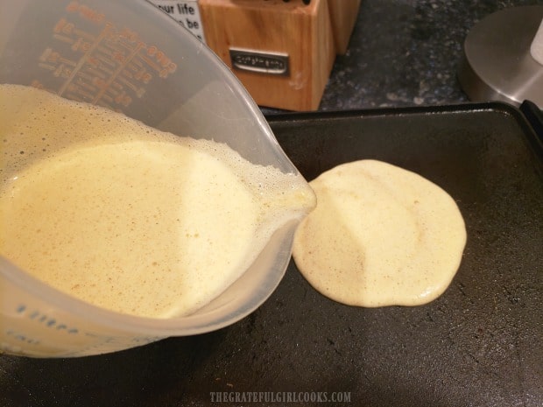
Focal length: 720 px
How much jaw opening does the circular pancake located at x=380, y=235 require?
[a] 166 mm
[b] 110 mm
b
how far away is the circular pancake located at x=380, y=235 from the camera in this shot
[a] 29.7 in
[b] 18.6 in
b
